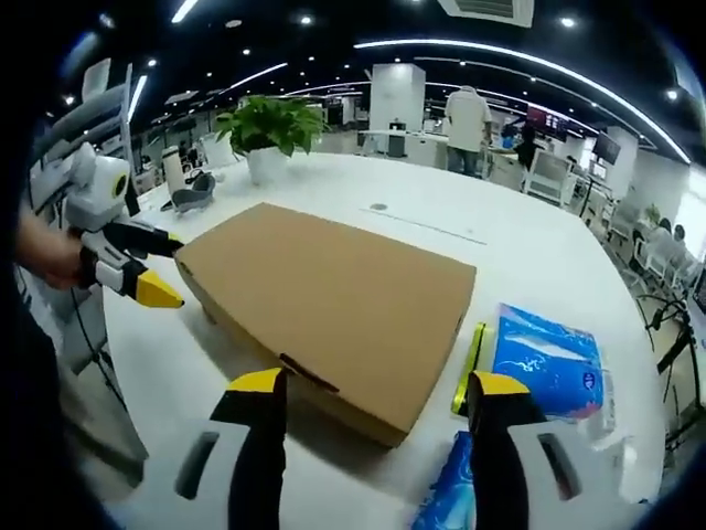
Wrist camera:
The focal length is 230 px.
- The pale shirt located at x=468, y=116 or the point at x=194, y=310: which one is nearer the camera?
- The point at x=194, y=310.
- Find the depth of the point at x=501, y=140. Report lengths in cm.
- Approximately 390 centimetres.
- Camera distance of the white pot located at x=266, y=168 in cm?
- Approximately 66 centimetres.
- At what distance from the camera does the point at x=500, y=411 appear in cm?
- Approximately 6 centimetres.
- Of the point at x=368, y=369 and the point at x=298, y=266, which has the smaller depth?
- The point at x=368, y=369.
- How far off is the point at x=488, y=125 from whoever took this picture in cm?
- Approximately 189 centimetres.
